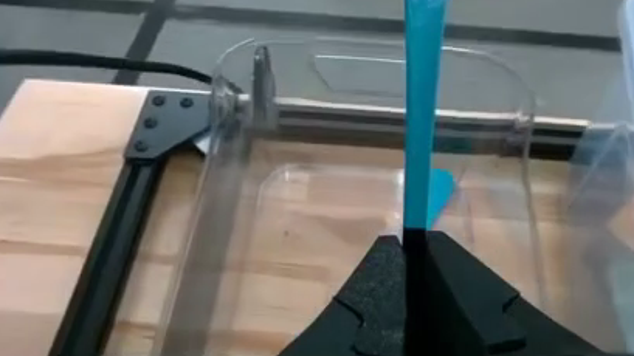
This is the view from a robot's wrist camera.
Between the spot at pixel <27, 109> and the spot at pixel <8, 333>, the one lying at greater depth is the spot at pixel <27, 109>.
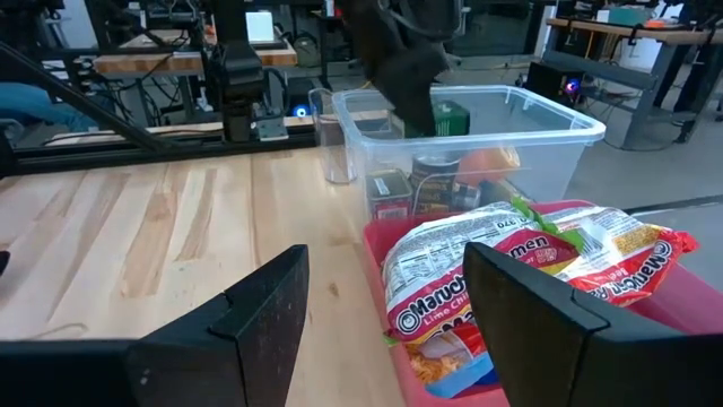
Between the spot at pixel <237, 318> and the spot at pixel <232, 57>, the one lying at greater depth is the spot at pixel <232, 57>.
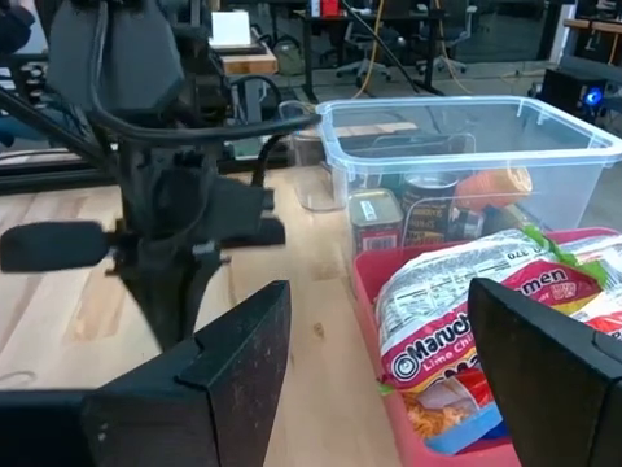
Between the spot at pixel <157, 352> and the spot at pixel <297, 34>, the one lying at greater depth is the spot at pixel <297, 34>.
